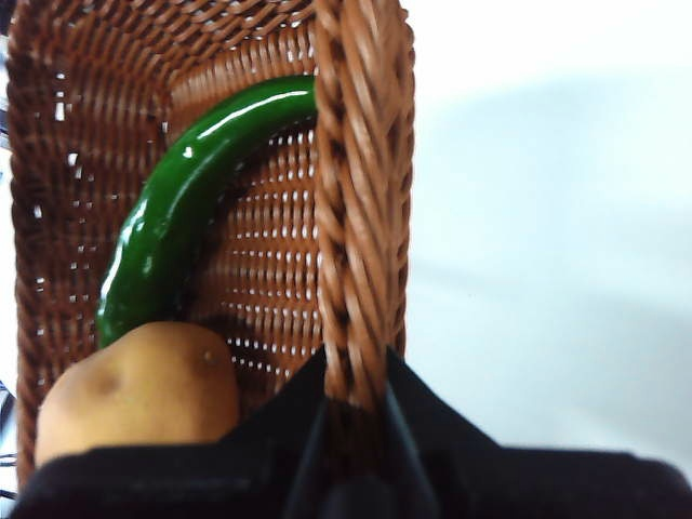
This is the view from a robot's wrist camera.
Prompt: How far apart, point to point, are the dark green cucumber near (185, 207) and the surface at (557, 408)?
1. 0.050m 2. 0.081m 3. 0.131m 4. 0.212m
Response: 4. 0.212m

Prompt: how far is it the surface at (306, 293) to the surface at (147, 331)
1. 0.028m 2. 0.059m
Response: 2. 0.059m

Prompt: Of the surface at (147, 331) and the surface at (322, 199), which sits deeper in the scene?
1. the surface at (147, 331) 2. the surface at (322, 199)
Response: 1. the surface at (147, 331)

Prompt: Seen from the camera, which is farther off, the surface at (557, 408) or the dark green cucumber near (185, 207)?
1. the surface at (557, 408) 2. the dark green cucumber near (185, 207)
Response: 1. the surface at (557, 408)

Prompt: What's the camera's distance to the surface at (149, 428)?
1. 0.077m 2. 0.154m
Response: 2. 0.154m

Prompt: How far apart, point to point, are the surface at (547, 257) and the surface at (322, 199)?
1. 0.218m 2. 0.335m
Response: 1. 0.218m

